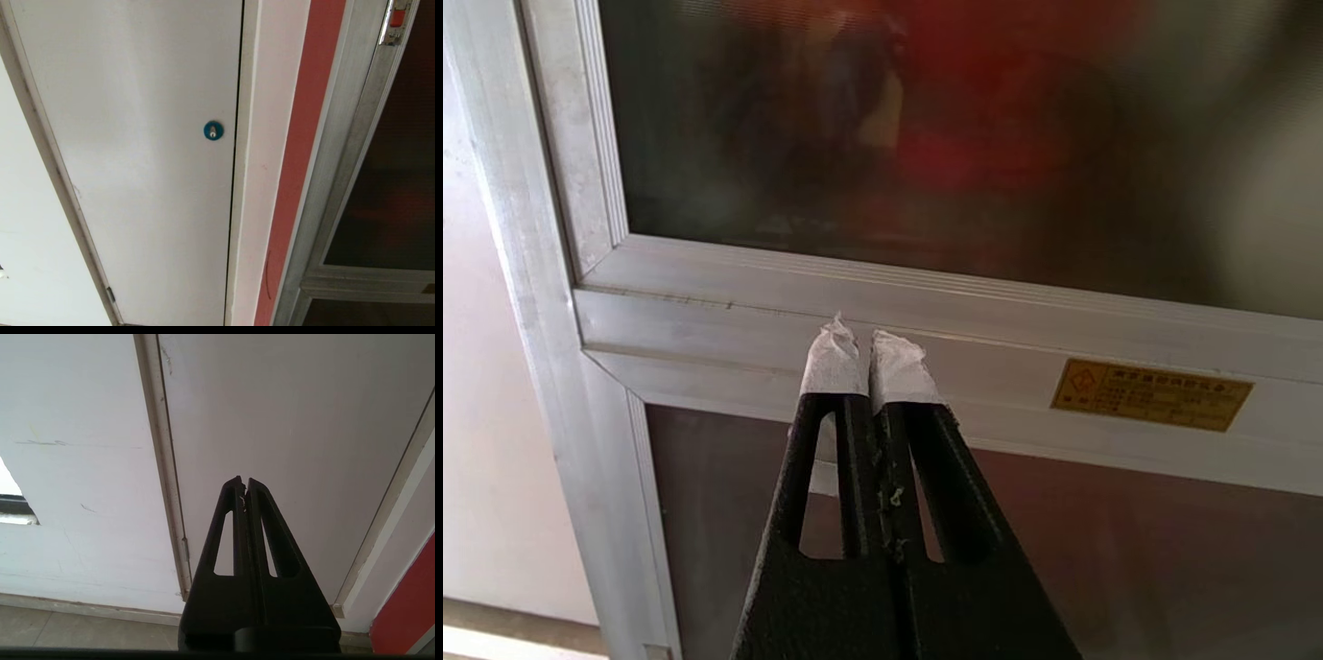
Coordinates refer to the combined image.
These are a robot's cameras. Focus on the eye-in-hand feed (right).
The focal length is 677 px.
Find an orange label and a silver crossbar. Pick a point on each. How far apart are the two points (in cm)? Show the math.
Orange label: at (1149, 394), depth ≈ 34.8 cm
Silver crossbar: at (1025, 335), depth ≈ 34.3 cm
Gap in the image plane ≈ 7.3 cm
Depth gap = 34.8 - 34.3 = 0.5 cm
Total distance = √(gap in the image plane² + depth gap²) = √(7.3² + 0.5²) = 7.3 cm
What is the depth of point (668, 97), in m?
0.302
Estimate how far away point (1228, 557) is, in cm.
41.0
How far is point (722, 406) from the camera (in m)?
0.400
